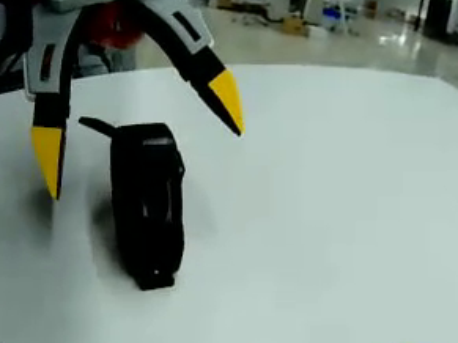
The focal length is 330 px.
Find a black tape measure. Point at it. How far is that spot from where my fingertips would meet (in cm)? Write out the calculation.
Where the fingertips would meet: pixel (208, 340), depth ≈ 12.5 cm
Black tape measure: pixel (145, 200), depth ≈ 20.0 cm
Forward = object depth - fingertip depth = 20.0 - 12.5 = 7.5 cm
Right of the fingertips ≈ -3.6 cm
Down from the fingertips ≈ -5.4 cm
Distance = sqrt(forward^2 + right^2 + down^2) = sqrt(7.5^2 + (-3.6)^2 + (-5.4)^2) = 9.9 cm
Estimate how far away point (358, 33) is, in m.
3.698
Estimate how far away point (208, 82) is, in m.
0.219
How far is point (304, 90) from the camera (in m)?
0.462
